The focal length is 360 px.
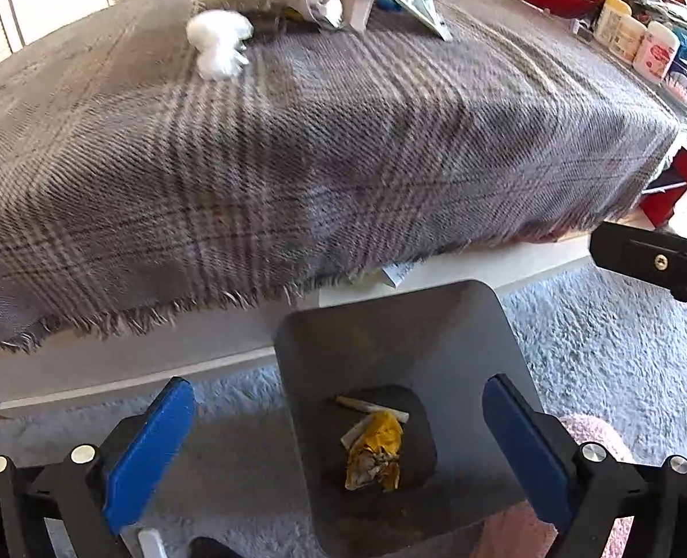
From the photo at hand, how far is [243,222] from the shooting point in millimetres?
202

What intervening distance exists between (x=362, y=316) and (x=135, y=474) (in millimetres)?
223

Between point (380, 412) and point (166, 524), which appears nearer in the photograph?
point (380, 412)

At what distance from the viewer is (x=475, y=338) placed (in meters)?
0.273

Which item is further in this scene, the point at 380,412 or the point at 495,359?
the point at 495,359

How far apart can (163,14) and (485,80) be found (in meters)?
0.351

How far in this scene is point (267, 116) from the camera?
0.157 meters

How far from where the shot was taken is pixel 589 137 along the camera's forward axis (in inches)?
9.12

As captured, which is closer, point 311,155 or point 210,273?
point 311,155

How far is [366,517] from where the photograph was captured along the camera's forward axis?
0.198 m

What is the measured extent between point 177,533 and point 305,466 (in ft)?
1.040

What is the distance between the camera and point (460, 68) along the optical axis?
0.203 metres

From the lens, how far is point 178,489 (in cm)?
37.8

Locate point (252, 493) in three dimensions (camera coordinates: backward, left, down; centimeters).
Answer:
(-38.9, 11.7, 27.7)

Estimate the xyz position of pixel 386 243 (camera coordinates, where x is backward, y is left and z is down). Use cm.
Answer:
(-27.4, -3.3, -2.8)

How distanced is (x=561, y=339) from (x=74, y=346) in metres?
0.725

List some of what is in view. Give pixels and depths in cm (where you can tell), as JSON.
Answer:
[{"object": "plaid cloth", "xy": [282, 151], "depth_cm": 16.9}, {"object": "red box", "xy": [674, 185]}, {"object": "white tissue wad", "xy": [219, 41], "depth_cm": 16.8}, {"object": "pale carpet", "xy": [628, 345], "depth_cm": 52.8}, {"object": "crumpled yellow wrapper", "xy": [374, 453], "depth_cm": 21.7}, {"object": "white stick", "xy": [372, 407], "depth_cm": 24.0}]

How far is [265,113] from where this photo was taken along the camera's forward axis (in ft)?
0.517
